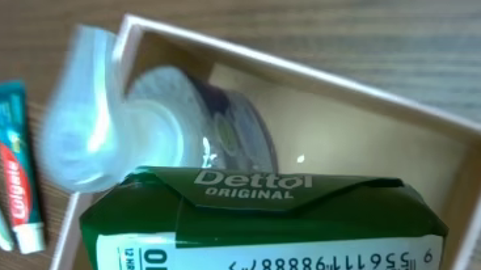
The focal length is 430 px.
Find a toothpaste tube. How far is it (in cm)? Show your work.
Position in the image: (4, 96)
Opposite edges: (0, 84), (41, 249)
Size in pixels = sqrt((41 - 0)^2 + (249 - 84)^2) = 170 px
Actual size ≈ 14.3 cm
Depth = focal length * actual size / size in pixels = 430 * 14.3 / 170 = 36.2 cm
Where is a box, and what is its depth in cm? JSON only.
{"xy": [347, 129], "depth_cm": 28.0}
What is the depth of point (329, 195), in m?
0.070
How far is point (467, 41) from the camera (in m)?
0.261
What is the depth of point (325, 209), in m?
0.066
